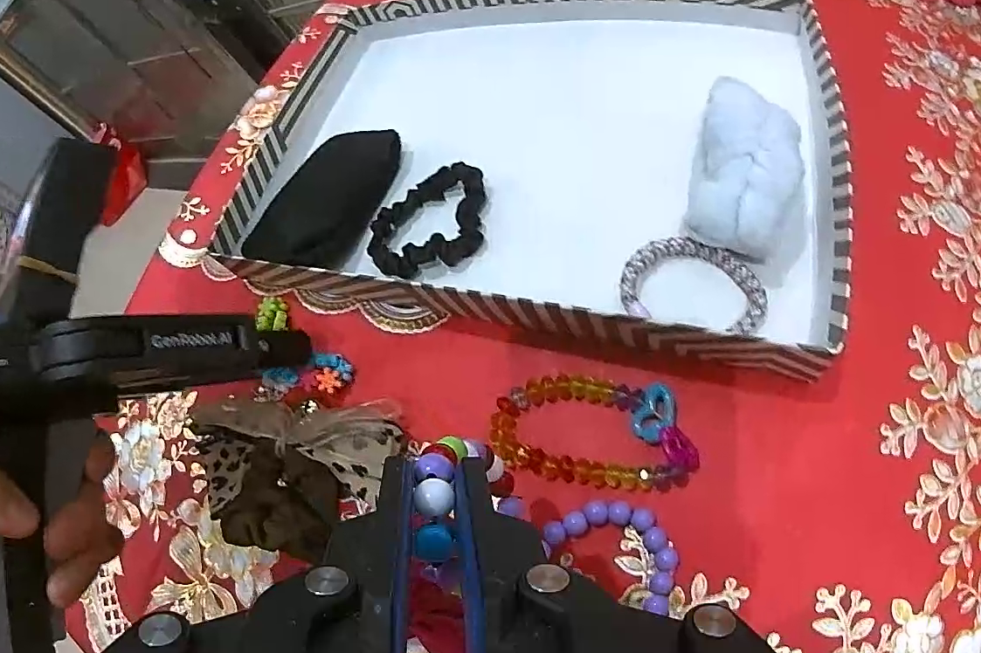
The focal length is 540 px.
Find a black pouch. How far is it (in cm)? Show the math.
Location: (321, 212)
Edges: (293, 174), (366, 227)
Span in the image = √((366 − 293)² + (227 − 174)²) = 90 px
True span ≈ 5.0 cm
Distance from the camera = focal length × true span / span in the image = 540 × 5.0 / 90 = 30.0 cm
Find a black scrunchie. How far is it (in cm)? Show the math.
Location: (452, 251)
Edges: (376, 265), (485, 193)
Span in the image = √((485 − 376)² + (265 − 193)²) = 131 px
True span ≈ 6.7 cm
Distance from the camera = focal length × true span / span in the image = 540 × 6.7 / 131 = 27.6 cm
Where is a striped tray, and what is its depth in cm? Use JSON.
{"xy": [777, 7], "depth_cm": 22.0}
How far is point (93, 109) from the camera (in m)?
1.93
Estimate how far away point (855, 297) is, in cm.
17.7
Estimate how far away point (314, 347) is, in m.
0.29
